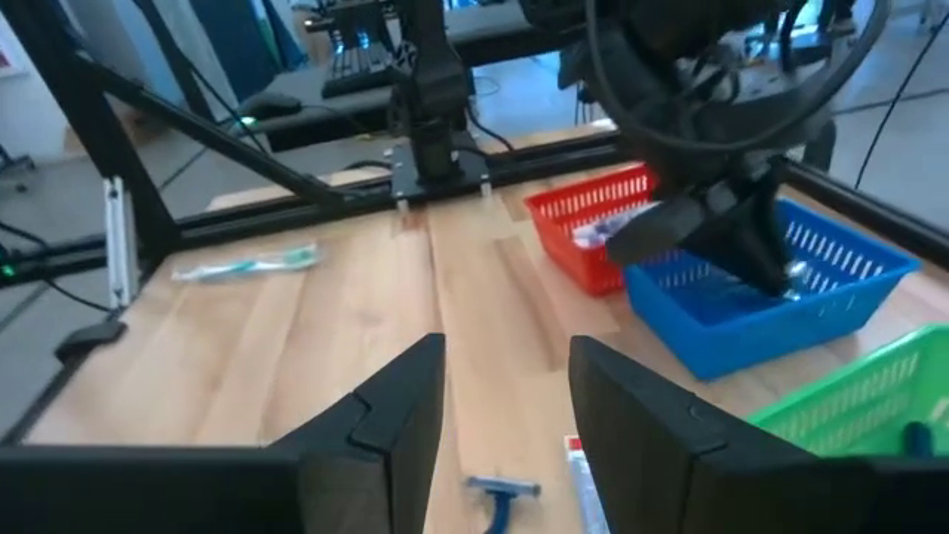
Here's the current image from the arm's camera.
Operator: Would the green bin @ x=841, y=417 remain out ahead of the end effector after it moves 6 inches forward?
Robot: no
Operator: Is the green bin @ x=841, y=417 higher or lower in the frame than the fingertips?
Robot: lower
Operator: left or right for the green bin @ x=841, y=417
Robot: right
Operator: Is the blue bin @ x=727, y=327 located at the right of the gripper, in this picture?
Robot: yes
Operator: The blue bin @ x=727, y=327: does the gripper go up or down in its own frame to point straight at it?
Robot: down
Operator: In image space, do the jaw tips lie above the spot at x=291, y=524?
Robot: yes
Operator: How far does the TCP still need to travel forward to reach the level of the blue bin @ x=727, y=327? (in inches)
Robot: about 6.2 inches
